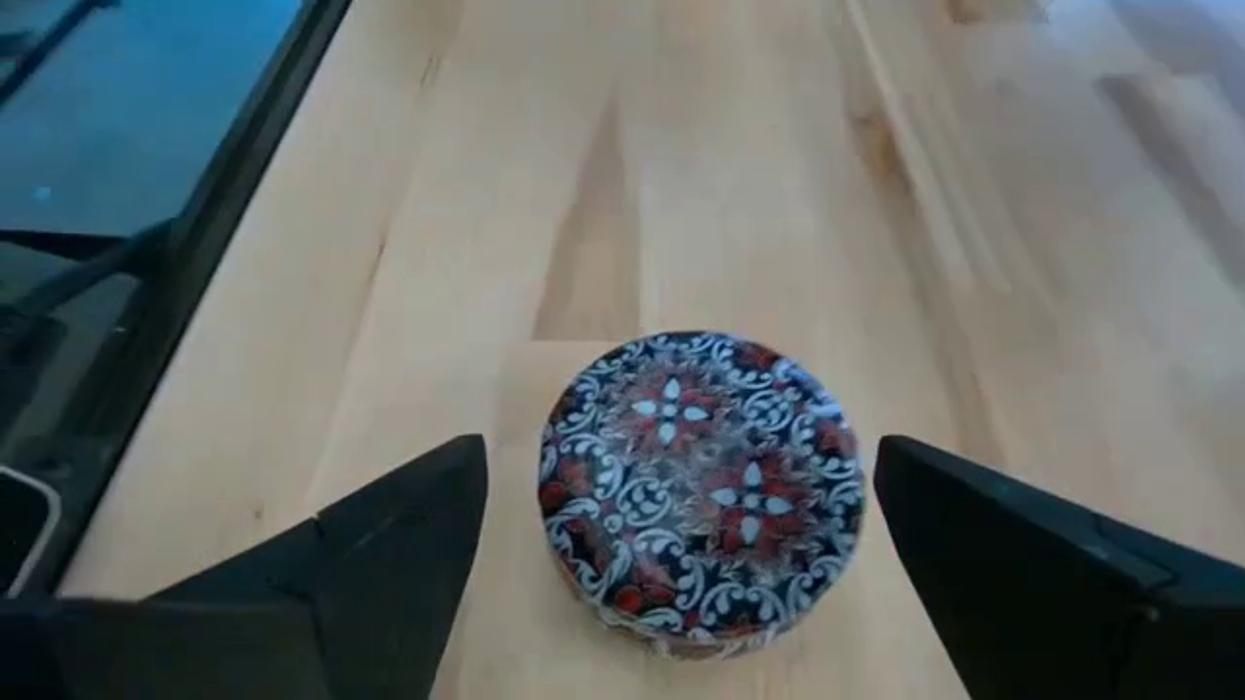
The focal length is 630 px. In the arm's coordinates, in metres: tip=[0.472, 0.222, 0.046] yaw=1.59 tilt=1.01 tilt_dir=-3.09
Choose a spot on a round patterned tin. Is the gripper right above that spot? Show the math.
Round patterned tin: at (695, 483)
Spot straight below the gripper: (697, 464)
Error right in the image: about 0.000 m
Error up in the image: about -0.004 m
Image right, in the arm's axes = (cos(yaw), sin(yaw)) = (cos(1.59), sin(1.59)) = (-0.019, 1.000)
Image up, in the arm's axes = (-sin(yaw), cos(yaw)) = (-1.000, -0.019)
Move = error right * image right + error up * image up = 0.000 * (-0.019, 1.000) + (-0.004) * (-1.000, -0.019) = (0.004, 0.000) m
New position = tip + move = (0.472, 0.222) + (0.004, 0.000) = (0.476, 0.222) m
Distance to move = sqrt(0.004^2 + 0.000^2) = 0.004 m
Lined up (within 0.02 m)? 0.004 < 0.02, so yes
